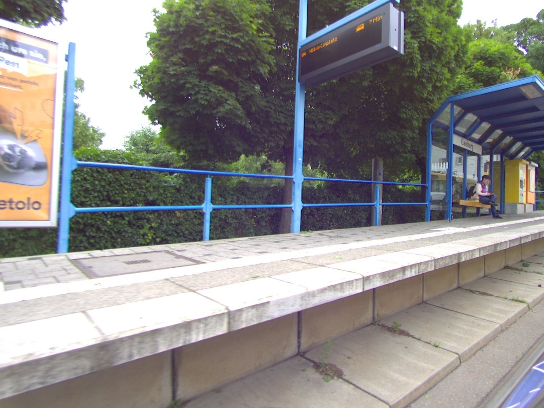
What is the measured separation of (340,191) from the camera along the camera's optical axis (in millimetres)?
11005

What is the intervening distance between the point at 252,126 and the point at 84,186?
347cm

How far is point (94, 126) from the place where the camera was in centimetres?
2794

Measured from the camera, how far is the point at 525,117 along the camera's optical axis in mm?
10135

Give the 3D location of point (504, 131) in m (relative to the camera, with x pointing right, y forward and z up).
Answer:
(8.15, 11.81, 2.44)

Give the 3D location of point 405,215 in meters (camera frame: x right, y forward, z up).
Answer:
(5.37, 13.62, -0.44)

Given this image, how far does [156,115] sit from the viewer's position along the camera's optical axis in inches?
244

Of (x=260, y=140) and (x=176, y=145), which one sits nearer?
(x=176, y=145)

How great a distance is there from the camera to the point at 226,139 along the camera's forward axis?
696 cm

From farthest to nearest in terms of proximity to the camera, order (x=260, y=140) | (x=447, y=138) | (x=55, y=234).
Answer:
(x=447, y=138), (x=260, y=140), (x=55, y=234)

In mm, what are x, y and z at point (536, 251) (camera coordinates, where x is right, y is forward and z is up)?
(6525, 8350, -1116)

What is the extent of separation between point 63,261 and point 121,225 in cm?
116

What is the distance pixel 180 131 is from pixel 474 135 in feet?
30.0

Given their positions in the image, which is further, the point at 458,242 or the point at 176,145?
the point at 176,145

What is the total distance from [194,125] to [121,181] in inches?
69.0

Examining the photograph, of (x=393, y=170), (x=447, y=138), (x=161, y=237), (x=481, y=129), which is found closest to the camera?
(x=161, y=237)

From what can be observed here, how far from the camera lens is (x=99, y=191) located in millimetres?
6170

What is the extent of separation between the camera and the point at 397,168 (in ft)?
58.8

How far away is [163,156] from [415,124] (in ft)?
27.7

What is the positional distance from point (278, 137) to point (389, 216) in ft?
22.1

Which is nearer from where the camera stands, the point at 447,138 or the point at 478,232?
the point at 478,232

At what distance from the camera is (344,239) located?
4.54 m

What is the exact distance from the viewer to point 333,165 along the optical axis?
35.3ft
